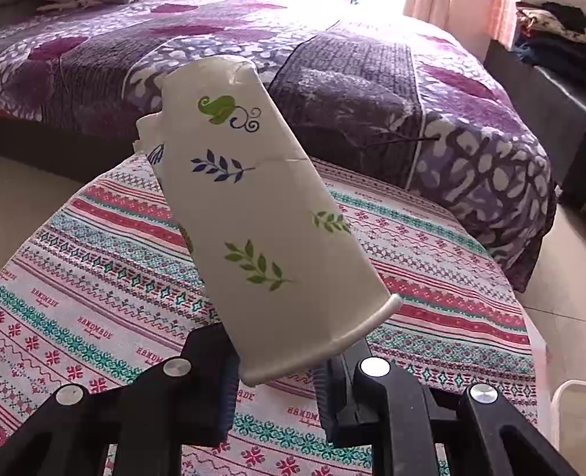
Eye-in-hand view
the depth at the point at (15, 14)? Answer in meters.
Somewhere near 1.041 m.
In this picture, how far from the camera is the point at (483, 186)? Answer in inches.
That's 20.7 in.
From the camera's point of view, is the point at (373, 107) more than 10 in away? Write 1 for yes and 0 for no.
1
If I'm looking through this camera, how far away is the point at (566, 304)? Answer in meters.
The depth is 0.745 m.
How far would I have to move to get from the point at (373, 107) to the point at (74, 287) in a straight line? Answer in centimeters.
Roughly 49.7 cm.
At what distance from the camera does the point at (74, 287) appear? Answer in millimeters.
Its depth is about 317 mm.
